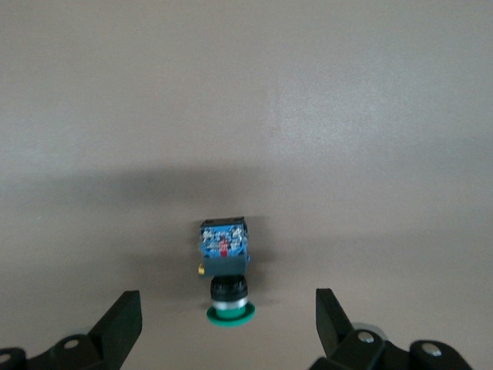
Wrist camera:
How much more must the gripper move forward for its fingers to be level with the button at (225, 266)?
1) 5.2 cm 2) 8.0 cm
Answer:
1
